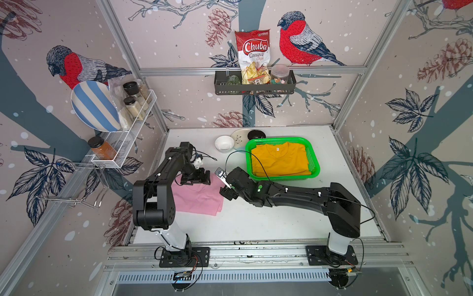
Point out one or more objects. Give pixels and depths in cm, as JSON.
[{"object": "green plastic basket", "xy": [314, 167], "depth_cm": 94.7}]
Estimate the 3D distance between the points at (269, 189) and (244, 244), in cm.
37.4
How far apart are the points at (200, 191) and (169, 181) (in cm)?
37.5
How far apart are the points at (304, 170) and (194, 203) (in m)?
0.598
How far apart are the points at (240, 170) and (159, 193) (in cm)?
36.4
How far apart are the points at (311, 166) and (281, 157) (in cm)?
16.6
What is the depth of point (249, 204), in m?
0.893
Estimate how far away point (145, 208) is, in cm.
45.4
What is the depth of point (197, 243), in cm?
79.9
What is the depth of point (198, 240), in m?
0.801
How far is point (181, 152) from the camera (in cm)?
66.2
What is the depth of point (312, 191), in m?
0.506
